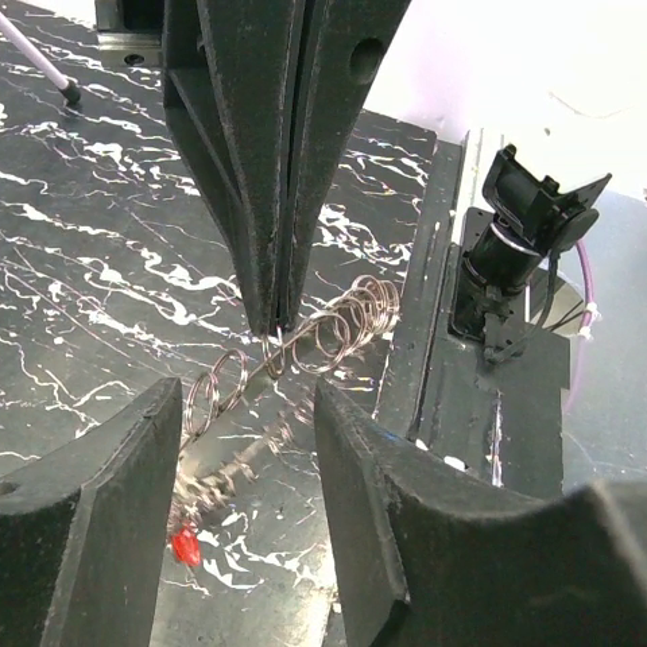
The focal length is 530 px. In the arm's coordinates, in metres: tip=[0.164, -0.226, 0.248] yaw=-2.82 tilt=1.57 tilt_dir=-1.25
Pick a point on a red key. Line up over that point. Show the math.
Red key: pixel (186, 546)
Where the gripper would land: (197, 594)
Error right in the picture: about -0.009 m
Error up in the picture: about 0.027 m
Picture right, in the arm's axes = (cos(yaw), sin(yaw)) = (cos(-2.82), sin(-2.82)) = (-0.949, -0.316)
Picture up, in the arm's axes = (-sin(yaw), cos(yaw)) = (0.316, -0.949)
Move = error right * picture right + error up * picture up = -0.009 * (-0.949, -0.316) + 0.027 * (0.316, -0.949) = (0.017, -0.023) m
Target = tip + move = (0.164, -0.226) + (0.017, -0.023) = (0.181, -0.249) m
Length of the move = sqrt(0.017^2 + (-0.023)^2) = 0.029 m
Lined up before the move (within 0.02 m)? 0.029 >= 0.02, so no
